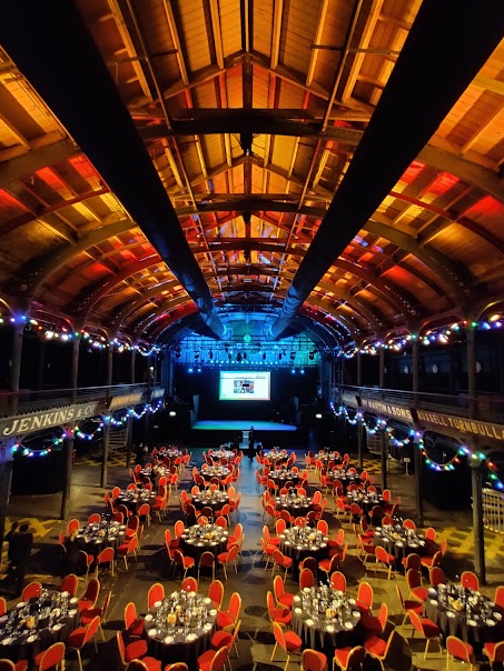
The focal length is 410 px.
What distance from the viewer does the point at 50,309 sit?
41.0 feet

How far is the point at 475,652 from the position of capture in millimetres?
6411

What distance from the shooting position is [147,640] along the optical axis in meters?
5.86

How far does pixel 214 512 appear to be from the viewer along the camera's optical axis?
471 inches

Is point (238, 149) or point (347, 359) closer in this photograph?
point (238, 149)

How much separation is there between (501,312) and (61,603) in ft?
35.8

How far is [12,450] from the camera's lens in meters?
9.49

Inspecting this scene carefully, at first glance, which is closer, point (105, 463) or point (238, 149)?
point (238, 149)

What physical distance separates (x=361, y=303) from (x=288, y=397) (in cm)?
1487

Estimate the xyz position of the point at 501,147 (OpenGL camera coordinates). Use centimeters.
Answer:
(375, 284, -620)

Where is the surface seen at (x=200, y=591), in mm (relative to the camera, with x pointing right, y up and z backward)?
(-1081, -5411, -8454)

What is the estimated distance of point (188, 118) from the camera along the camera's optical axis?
600 centimetres

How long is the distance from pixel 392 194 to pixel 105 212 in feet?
22.6

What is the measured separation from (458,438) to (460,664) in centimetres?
496

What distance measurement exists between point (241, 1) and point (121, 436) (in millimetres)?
21753

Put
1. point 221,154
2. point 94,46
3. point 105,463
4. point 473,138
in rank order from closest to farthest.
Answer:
1. point 94,46
2. point 473,138
3. point 221,154
4. point 105,463

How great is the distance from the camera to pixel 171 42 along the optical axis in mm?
5187

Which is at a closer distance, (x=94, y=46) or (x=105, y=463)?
(x=94, y=46)

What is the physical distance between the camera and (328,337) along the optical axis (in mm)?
25018

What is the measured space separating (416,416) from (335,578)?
20.1ft

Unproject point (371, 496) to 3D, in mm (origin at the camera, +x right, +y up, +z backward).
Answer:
(3717, -5031, -12633)

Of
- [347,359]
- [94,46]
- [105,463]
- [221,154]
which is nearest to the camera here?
[94,46]

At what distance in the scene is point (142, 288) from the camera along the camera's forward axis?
18.0 m
